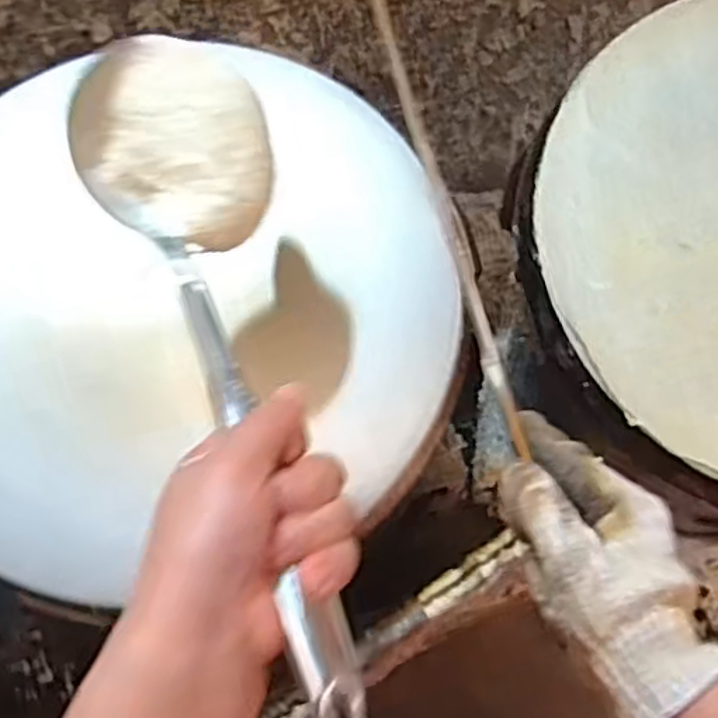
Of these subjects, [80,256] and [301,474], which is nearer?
[301,474]

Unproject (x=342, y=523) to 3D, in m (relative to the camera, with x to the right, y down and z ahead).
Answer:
(-0.005, 0.065, 0.333)

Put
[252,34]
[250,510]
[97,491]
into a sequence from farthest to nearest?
[252,34] → [97,491] → [250,510]

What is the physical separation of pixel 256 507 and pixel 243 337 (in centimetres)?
24.2

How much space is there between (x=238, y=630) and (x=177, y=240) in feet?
0.66

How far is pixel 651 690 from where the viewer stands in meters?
0.38

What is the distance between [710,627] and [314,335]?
0.98 m

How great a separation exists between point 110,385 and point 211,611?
0.29 meters

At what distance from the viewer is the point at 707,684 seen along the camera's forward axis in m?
0.37

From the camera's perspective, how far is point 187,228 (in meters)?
0.42

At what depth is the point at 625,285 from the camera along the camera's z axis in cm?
54.5

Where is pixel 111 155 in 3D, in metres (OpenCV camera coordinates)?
(-0.121, -0.101, 0.430)

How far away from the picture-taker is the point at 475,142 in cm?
106.7

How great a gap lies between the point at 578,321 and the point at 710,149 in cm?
16.6

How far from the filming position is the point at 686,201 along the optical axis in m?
0.56

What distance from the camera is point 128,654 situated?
0.29m

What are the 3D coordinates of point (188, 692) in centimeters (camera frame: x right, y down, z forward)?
(-5.5, 11.1, 28.6)

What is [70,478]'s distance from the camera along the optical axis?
537mm

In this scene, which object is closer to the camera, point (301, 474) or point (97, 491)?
point (301, 474)

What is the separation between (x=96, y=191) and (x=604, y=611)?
0.32 m

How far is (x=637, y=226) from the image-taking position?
558 mm

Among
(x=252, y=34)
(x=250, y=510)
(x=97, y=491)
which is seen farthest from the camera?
(x=252, y=34)
